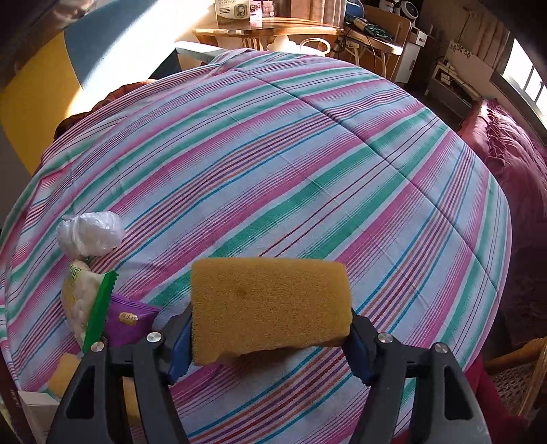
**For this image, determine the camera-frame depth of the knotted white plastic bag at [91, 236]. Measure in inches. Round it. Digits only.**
5

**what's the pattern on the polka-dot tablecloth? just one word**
stripes

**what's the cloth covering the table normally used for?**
it's used to protect and decorate a table.

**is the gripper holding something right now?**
yes, a brownish-yellow block

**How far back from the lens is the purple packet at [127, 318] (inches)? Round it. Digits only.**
4

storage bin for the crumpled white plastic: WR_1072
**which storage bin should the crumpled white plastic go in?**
it should go in bin WR_1072.

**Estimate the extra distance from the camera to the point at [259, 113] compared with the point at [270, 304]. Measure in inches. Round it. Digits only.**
5

